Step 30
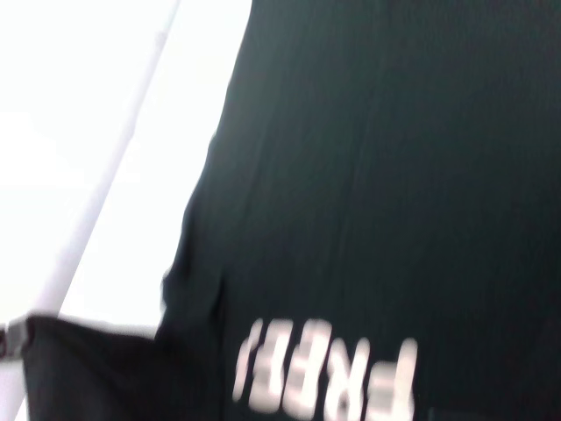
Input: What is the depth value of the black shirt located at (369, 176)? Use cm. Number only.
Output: 42.3
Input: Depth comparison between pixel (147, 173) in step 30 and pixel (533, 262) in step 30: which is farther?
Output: pixel (147, 173) in step 30
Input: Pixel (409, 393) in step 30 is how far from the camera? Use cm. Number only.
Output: 32.3
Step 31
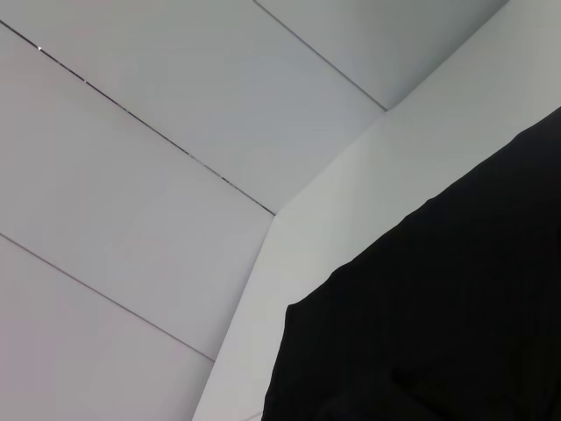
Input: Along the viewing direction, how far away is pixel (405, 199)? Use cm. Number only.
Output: 70.4
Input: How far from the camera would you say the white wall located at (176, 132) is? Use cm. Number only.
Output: 110.1
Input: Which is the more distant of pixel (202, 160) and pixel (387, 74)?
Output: pixel (202, 160)
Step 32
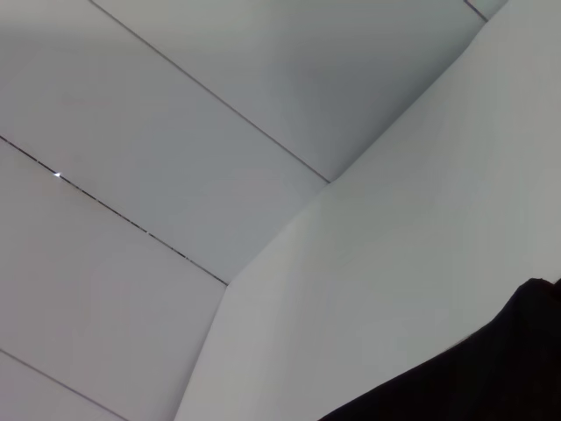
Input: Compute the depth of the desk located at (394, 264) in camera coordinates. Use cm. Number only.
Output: 61.9
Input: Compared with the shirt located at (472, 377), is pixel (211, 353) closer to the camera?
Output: No.
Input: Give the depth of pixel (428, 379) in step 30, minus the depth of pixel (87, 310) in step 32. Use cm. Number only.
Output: -71.7
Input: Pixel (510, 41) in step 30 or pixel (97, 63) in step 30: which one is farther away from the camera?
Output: pixel (97, 63) in step 30
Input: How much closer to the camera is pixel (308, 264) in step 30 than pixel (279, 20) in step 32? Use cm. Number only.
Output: 46.1
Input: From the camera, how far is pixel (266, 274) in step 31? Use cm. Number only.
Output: 102.6
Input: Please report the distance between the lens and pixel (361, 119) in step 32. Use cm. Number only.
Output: 97.8
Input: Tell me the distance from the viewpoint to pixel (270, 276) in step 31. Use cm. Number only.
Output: 100.2
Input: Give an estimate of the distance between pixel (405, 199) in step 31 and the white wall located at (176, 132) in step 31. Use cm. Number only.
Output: 57.3
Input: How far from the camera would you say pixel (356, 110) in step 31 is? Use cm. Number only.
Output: 102.0
